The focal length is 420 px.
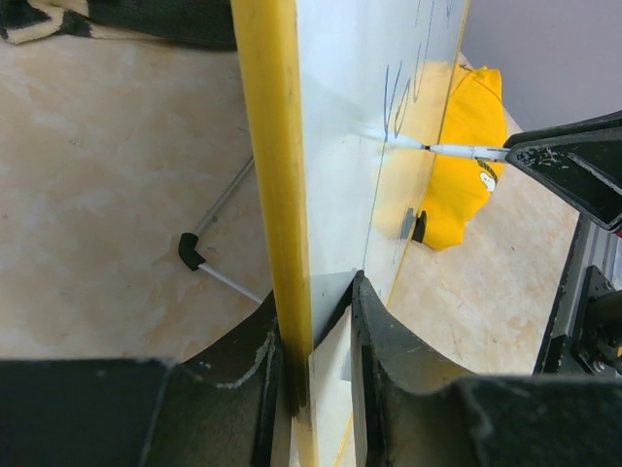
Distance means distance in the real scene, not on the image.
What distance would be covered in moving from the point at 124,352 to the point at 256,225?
0.417 feet

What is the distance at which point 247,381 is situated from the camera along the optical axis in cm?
6.2

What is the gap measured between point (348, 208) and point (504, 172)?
56.7 centimetres

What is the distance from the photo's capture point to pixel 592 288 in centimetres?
55.9

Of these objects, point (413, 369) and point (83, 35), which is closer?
point (413, 369)

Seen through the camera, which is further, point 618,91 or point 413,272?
point 618,91

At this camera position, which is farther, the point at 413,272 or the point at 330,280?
the point at 413,272

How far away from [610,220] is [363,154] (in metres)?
0.232

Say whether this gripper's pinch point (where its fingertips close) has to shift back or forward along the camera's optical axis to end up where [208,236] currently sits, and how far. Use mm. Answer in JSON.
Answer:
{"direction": "forward", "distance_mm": 143}

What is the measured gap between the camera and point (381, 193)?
158 mm

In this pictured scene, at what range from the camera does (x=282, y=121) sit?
6.0 centimetres

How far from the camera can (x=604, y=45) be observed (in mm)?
647

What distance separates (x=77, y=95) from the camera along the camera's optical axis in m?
0.285

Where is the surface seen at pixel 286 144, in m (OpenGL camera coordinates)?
(-0.004, 0.013, -0.063)

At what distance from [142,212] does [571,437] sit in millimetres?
277

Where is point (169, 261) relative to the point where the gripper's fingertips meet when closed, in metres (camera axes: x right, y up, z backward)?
(-0.094, 0.002, -0.120)

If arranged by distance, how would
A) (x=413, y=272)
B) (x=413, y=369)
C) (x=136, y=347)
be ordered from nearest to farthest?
(x=413, y=369) → (x=136, y=347) → (x=413, y=272)

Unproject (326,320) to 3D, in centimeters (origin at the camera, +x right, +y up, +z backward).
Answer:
(0.4, -2.3, -11.2)

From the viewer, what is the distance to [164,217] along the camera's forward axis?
11.04 inches

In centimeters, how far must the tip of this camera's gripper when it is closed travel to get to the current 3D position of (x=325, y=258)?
5.4

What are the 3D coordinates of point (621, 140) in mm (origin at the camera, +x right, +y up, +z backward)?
(189, 56, -247)

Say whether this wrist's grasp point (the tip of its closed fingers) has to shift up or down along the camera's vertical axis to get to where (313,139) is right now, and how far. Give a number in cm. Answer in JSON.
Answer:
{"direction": "up", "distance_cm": 3.5}

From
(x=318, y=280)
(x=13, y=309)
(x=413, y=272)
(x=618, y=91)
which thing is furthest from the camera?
(x=618, y=91)

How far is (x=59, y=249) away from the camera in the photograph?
9.37 inches

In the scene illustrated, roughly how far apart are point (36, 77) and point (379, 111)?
260mm

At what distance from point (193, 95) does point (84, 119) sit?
0.089m

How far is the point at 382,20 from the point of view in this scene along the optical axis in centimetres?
9.7
